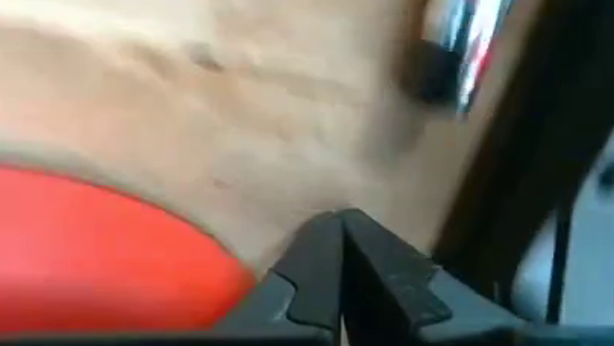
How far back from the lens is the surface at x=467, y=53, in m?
0.104 meters
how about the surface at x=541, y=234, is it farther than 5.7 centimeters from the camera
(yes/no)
yes
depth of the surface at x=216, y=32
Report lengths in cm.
8.6 centimeters
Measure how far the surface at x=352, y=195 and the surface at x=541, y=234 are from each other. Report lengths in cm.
4.4 centimeters
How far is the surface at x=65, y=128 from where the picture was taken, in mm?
84 millimeters
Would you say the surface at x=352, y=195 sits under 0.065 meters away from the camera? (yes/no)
no
